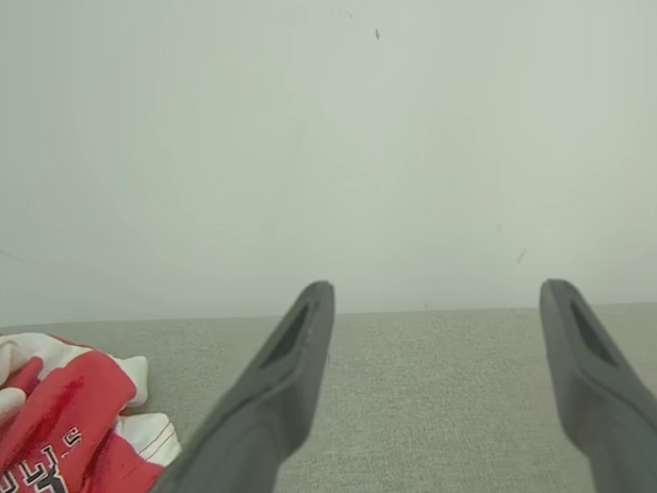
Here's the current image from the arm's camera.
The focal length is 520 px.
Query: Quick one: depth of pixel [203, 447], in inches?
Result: 2.8 in
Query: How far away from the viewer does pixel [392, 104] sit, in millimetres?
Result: 570 mm
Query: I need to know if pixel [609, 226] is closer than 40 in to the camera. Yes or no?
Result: Yes
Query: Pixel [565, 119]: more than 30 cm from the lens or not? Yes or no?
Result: Yes
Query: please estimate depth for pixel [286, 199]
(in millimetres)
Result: 607 mm
